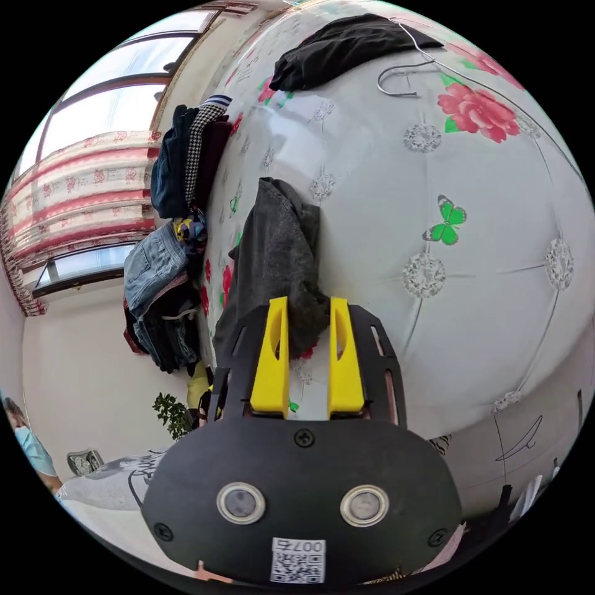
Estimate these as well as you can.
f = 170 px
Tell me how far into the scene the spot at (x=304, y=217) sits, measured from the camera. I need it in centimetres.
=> 16.5 cm
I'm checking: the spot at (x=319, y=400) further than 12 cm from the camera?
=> yep
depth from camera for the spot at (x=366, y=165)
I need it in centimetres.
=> 12.2 cm
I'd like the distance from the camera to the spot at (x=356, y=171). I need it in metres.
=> 0.131 m
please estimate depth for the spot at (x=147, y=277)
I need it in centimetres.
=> 50.4 cm
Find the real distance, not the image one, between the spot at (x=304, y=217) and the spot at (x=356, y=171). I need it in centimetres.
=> 7.0 cm
